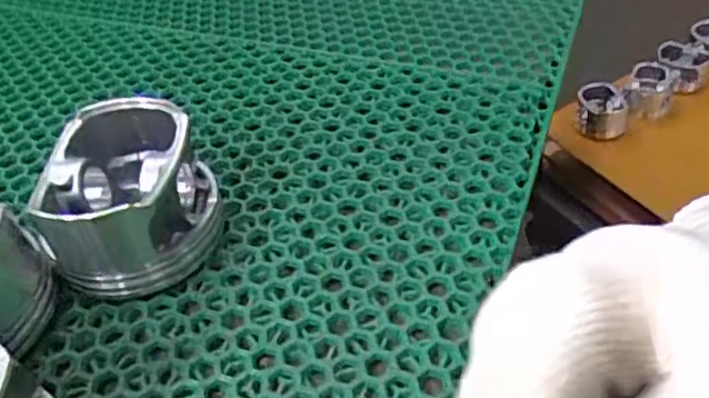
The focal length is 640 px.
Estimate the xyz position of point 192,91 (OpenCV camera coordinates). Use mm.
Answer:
(-92, -61, 366)

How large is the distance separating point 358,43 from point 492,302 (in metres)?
0.239

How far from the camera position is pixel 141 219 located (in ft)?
0.780

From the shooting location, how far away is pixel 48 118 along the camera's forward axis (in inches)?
14.28

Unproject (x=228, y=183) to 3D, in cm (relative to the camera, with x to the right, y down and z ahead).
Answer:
(-6.1, -0.7, 31.2)

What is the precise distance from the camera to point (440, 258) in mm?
269

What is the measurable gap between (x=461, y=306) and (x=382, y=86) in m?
0.150

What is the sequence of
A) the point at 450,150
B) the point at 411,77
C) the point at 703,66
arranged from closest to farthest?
the point at 450,150
the point at 411,77
the point at 703,66

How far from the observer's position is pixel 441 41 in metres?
0.392

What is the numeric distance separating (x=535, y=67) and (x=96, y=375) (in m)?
0.274

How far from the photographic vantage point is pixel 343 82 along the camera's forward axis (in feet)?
1.185

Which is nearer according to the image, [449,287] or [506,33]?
[449,287]

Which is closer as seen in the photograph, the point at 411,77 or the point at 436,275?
the point at 436,275

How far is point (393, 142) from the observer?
1.055ft

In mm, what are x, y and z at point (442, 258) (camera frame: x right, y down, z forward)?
(37, 25, 269)

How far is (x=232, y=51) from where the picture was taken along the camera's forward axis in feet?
1.292

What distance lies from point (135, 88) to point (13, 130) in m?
0.069

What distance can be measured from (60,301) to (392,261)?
139 millimetres

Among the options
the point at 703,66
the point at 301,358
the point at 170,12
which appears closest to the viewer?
the point at 301,358

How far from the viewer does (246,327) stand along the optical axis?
0.831ft

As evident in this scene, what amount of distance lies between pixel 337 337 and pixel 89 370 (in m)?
0.097

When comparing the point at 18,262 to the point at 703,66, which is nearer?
the point at 18,262

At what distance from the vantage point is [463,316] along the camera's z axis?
247 mm
